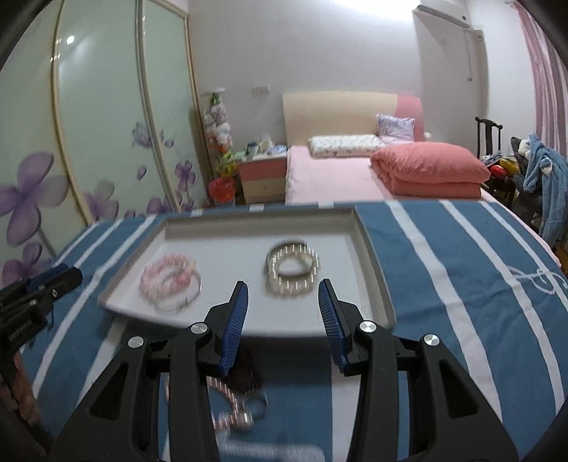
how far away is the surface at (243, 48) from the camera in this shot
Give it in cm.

157.5 centimeters

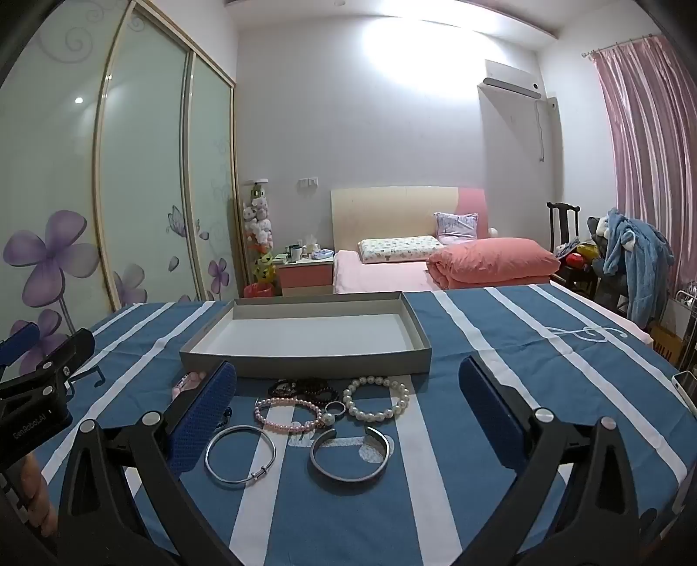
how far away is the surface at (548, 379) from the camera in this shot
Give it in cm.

24.3 centimeters

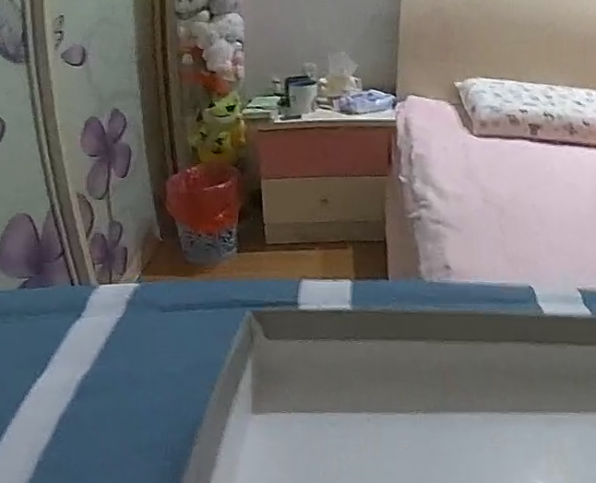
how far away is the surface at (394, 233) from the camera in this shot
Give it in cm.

151.1 centimeters

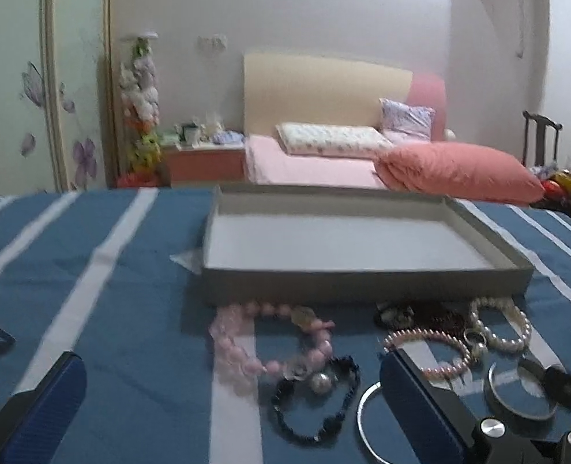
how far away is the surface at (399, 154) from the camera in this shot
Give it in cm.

149.4 centimeters

